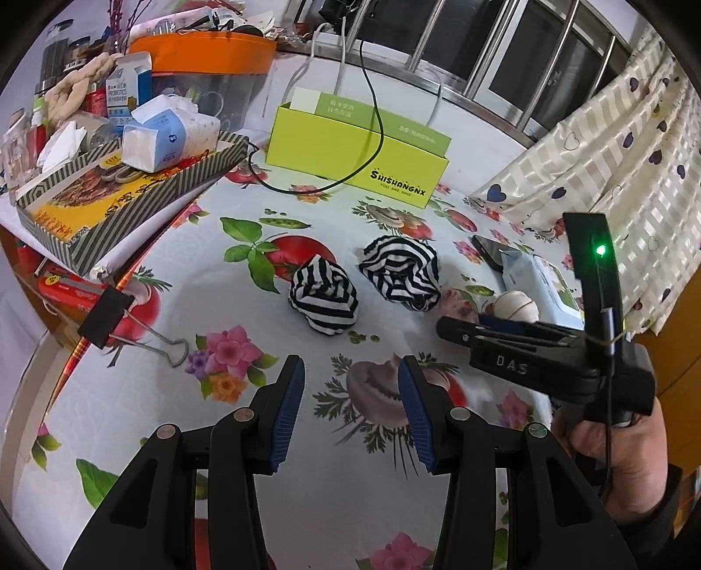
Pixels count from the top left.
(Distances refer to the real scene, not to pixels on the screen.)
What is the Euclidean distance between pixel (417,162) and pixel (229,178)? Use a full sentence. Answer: Pixel (229,178) lies at a distance from pixel (417,162) of about 26.9 cm.
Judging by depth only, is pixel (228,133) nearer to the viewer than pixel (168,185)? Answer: No.
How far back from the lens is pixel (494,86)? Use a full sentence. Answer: The scene depth at pixel (494,86) is 42.8 cm.
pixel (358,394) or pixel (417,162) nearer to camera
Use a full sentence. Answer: Comparing pixel (358,394) and pixel (417,162), the smaller distance from the camera belongs to pixel (358,394).
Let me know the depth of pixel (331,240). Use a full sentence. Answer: From the viewpoint of this photo, pixel (331,240) is 27.7 cm away.
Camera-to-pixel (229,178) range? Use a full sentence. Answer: The depth of pixel (229,178) is 30.3 cm.
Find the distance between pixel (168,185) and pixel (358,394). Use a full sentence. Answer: The straight-line distance between pixel (168,185) and pixel (358,394) is 27.5 cm.
